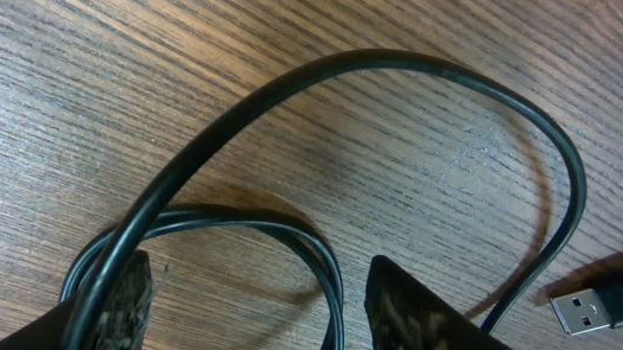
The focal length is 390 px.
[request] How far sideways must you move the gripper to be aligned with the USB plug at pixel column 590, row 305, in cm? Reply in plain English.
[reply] To line the gripper up with the USB plug at pixel column 590, row 305, it needs to move 11.0 centimeters right.
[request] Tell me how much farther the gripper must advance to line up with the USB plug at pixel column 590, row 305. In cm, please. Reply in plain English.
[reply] The approach-axis offset between the TCP and the USB plug at pixel column 590, row 305 is 1.9 centimeters.
